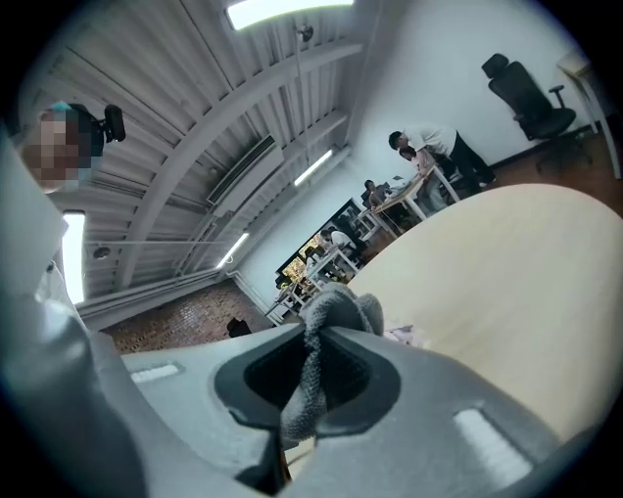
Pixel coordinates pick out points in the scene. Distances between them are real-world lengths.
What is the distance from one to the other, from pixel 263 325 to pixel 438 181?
18.079 ft

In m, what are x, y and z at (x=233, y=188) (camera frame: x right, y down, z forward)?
(-1.282, -1.001, 2.182)

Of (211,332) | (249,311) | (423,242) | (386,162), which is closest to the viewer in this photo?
(423,242)

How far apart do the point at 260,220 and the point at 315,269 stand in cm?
268.5

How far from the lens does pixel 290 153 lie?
2801 millimetres

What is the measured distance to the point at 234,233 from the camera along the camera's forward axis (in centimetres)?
406.8

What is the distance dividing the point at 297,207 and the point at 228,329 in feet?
12.36

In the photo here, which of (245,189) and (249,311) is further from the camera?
(249,311)

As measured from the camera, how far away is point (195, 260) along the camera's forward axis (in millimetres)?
2896

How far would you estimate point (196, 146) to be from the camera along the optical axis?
3.943 ft

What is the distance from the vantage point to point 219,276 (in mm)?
4037

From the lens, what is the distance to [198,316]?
271.9 centimetres

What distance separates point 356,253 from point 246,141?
9.086 feet

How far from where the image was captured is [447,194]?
5.869 ft

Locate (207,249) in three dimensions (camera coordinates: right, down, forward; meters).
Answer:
(-2.332, 0.016, 2.920)

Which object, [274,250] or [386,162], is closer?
[386,162]

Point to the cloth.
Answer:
(335, 310)

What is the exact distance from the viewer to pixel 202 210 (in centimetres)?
236.0
